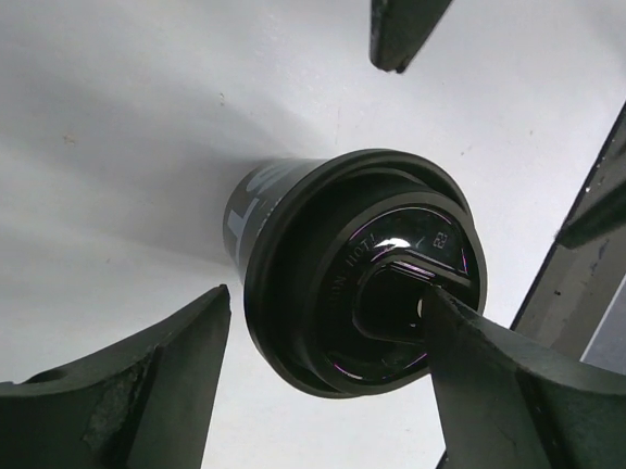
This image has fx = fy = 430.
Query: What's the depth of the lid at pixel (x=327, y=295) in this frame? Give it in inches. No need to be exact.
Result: 5 in
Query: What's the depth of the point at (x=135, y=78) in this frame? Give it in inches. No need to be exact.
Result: 7 in
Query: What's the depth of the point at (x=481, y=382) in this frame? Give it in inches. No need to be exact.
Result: 3 in
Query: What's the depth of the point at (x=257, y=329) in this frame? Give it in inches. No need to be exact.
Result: 5 in
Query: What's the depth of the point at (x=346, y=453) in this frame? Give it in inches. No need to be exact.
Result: 12 in
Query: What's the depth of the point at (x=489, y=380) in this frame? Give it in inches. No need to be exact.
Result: 3 in
